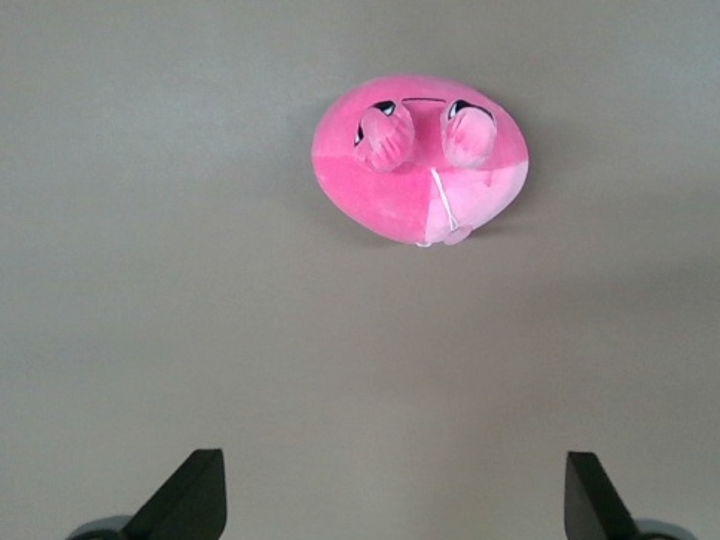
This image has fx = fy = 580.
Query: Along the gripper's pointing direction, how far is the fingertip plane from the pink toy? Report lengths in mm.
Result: 292
